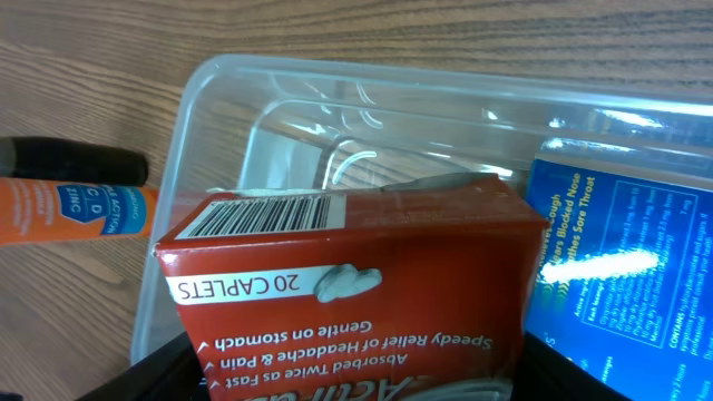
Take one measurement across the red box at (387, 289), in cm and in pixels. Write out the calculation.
Actual size ~ 6.0 cm
Edge pixels: (173, 298), (531, 284)
Apparent size = sqrt((531 - 173)**2 + (298 - 284)**2) = 358 px
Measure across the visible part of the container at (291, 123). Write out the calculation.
Actual size ~ 21.6 cm
Edge pixels: (169, 152), (671, 94)
Apparent size = sqrt((671 - 169)**2 + (152 - 94)**2) = 505 px
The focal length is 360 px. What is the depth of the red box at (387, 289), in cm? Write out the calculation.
Depth = focal length * actual size / apparent size = 360 * 6.0 / 358 = 6.0 cm
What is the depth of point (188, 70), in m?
0.28
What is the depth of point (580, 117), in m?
0.17
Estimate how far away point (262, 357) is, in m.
0.06
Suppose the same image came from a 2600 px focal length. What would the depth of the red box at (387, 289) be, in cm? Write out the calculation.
Depth = focal length * actual size / apparent size = 2600 * 6.0 / 358 = 43.6 cm
